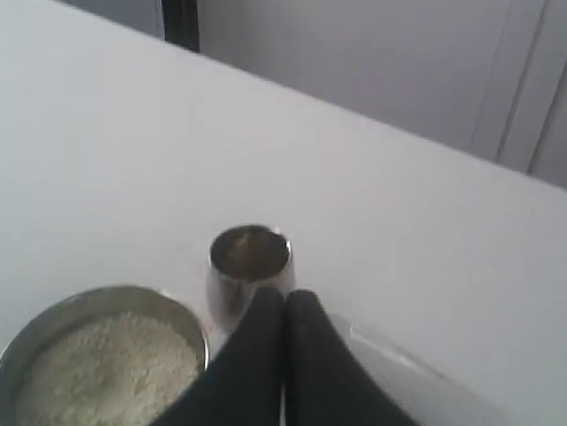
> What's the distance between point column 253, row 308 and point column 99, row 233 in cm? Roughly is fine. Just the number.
54
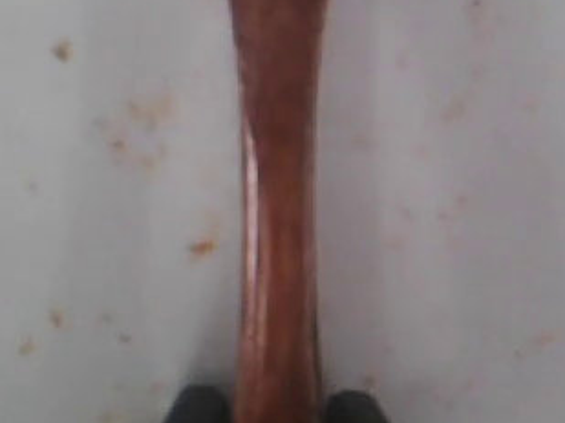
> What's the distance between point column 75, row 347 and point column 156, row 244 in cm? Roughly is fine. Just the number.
2
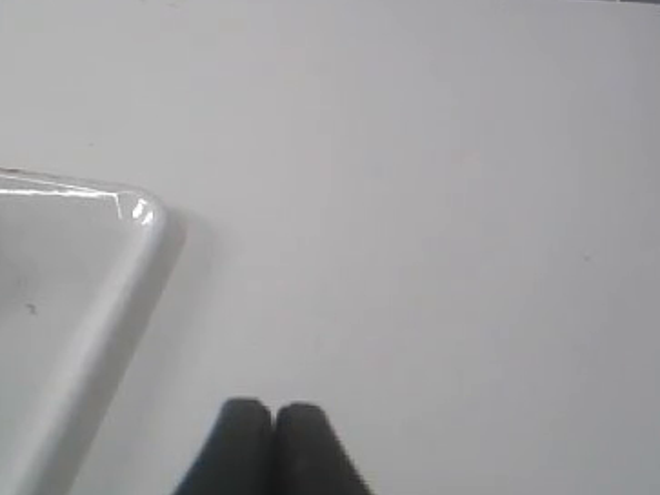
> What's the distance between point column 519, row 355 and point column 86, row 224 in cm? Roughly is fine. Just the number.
22
